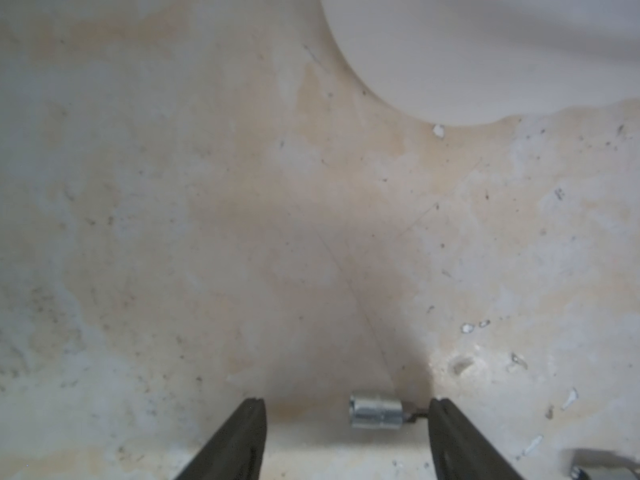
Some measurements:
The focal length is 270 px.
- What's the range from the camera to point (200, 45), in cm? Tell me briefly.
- Looks like 8.6 cm.
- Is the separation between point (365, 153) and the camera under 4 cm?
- No.
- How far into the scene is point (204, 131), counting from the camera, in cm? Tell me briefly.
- Estimated at 8.8 cm.
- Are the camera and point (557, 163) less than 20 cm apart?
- Yes.
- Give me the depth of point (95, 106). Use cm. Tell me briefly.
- 9.0 cm.
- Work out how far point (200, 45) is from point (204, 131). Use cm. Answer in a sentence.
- They're about 2.3 cm apart.
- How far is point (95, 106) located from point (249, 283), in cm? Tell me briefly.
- Somewhere around 7.0 cm.
